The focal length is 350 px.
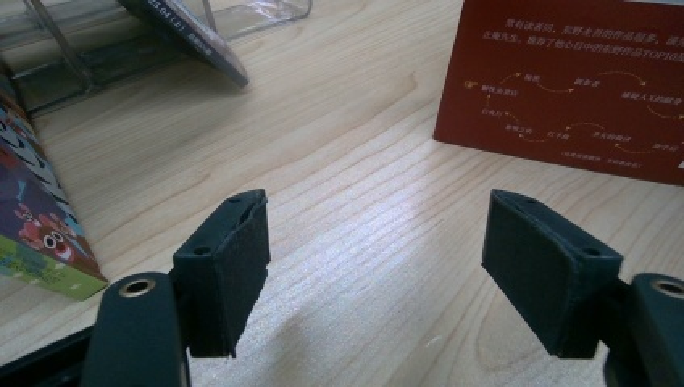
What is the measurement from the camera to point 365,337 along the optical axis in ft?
0.37

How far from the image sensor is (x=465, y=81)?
14.8 centimetres

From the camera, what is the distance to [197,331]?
6.8 cm

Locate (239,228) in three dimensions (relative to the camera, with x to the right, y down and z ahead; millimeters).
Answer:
(-23, 7, 76)

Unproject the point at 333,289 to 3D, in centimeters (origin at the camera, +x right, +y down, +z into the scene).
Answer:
(-0.4, 3.4, 12.4)

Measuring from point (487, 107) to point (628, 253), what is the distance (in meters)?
0.08

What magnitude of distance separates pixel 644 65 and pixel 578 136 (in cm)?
3.4

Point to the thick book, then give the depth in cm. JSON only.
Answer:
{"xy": [565, 79], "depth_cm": 13.6}

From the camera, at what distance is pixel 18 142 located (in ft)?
0.47

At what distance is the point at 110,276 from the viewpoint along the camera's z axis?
12.6 centimetres

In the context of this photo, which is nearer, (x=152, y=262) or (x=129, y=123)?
(x=152, y=262)

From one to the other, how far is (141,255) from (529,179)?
0.17 metres

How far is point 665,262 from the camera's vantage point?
0.13m

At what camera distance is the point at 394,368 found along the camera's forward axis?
0.11 m

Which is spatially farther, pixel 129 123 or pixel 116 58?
pixel 116 58

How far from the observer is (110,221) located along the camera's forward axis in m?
0.14

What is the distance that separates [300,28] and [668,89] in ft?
0.70

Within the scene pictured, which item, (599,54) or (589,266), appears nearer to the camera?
(589,266)
